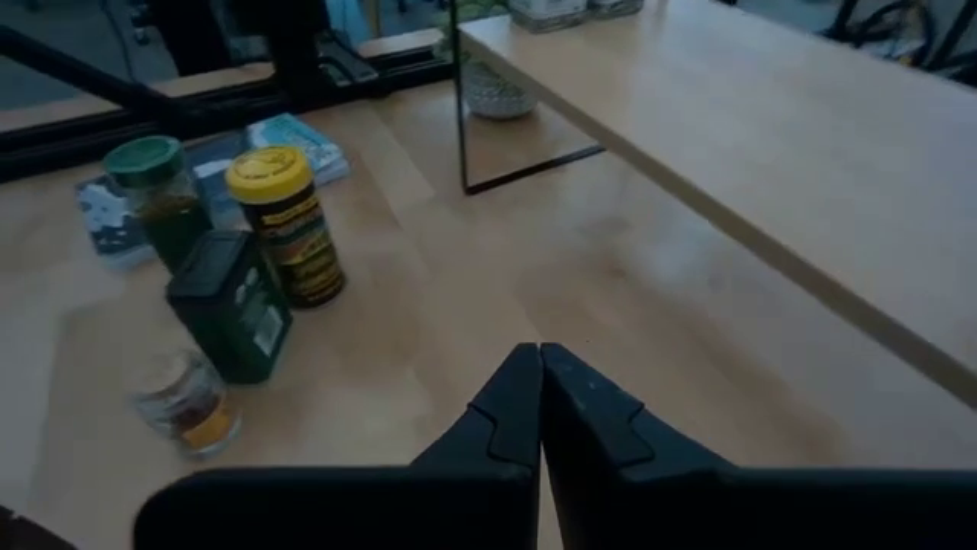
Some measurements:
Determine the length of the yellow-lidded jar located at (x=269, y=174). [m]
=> 0.112 m.
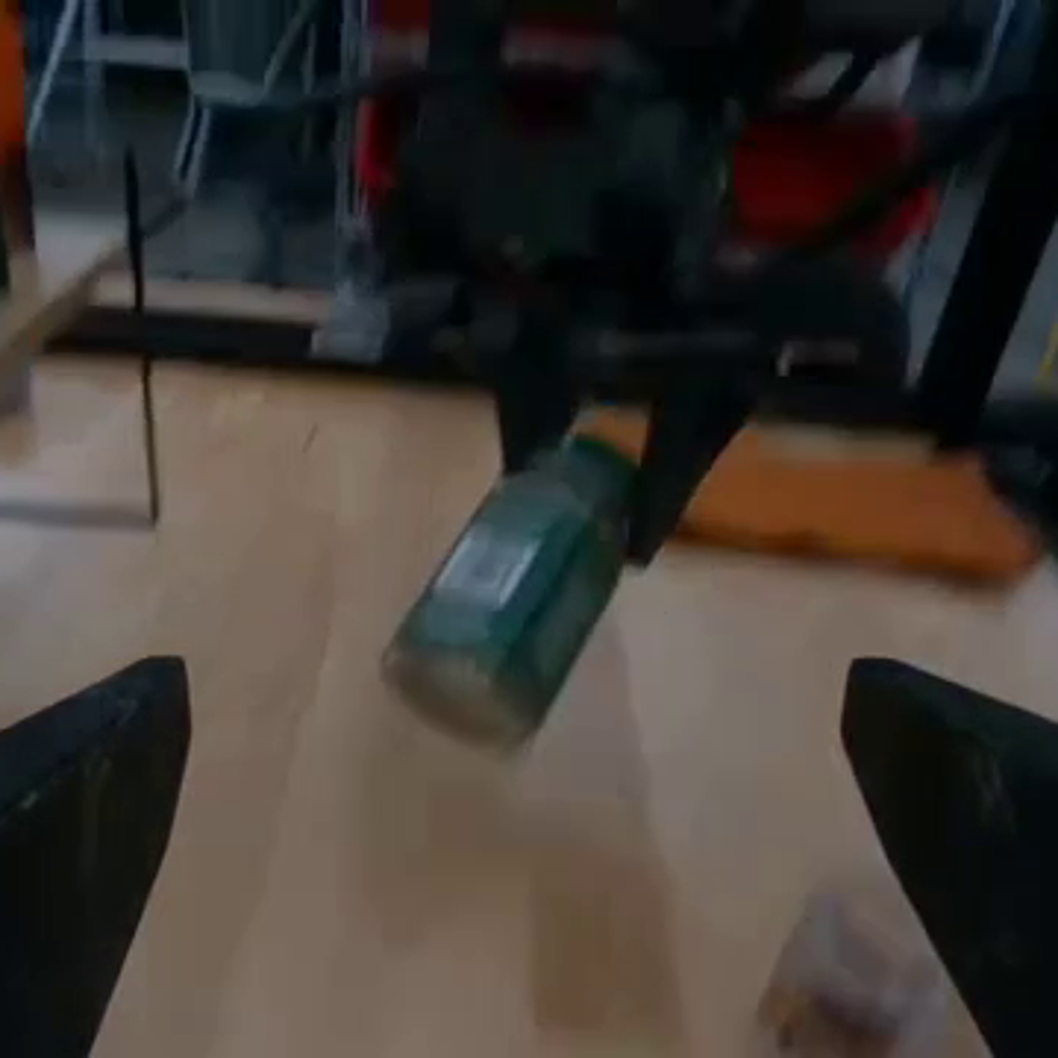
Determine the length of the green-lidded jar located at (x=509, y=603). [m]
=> 0.111 m.
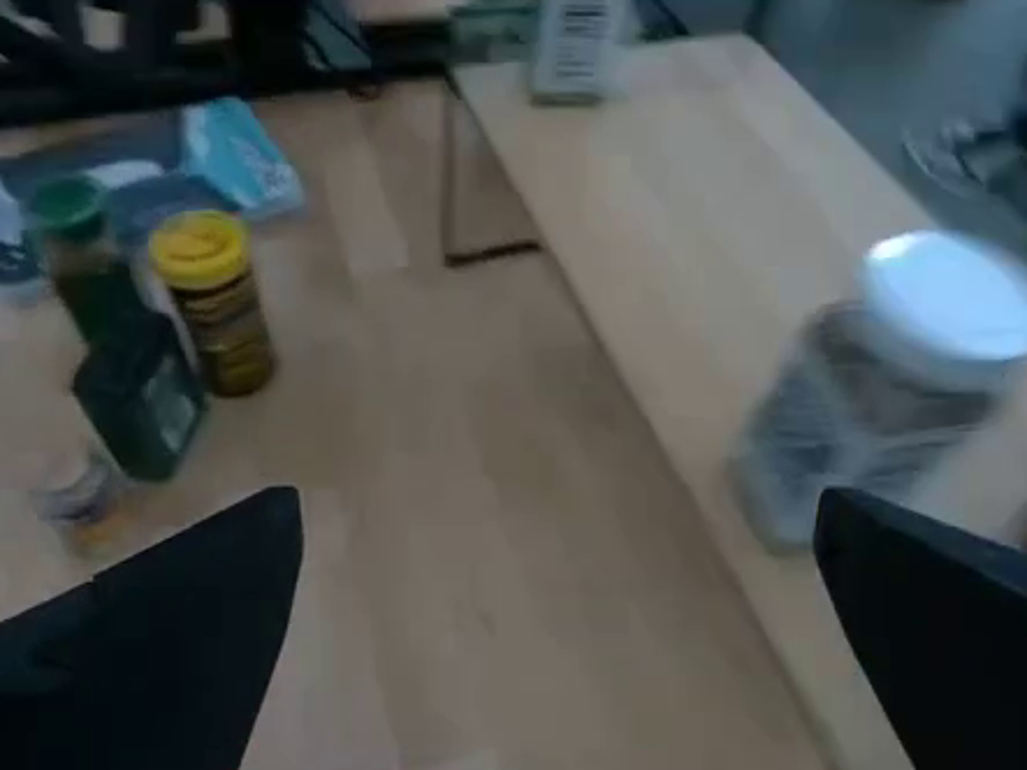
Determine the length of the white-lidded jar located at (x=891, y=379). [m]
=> 0.115 m.
